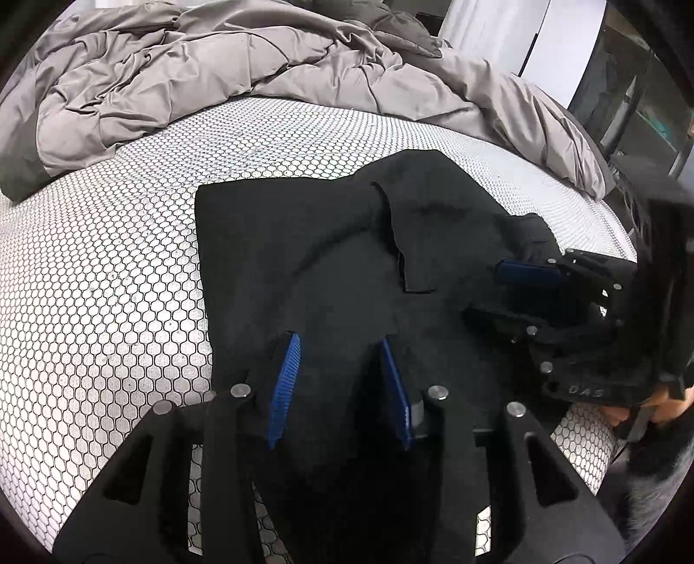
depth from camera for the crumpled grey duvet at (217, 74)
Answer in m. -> 0.371
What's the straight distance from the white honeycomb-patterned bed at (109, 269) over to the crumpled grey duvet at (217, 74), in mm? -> 439
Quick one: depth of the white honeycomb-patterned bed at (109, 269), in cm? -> 15.7
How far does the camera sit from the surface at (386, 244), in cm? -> 20.2
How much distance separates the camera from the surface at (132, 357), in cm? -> 12.5
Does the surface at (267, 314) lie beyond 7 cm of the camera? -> yes
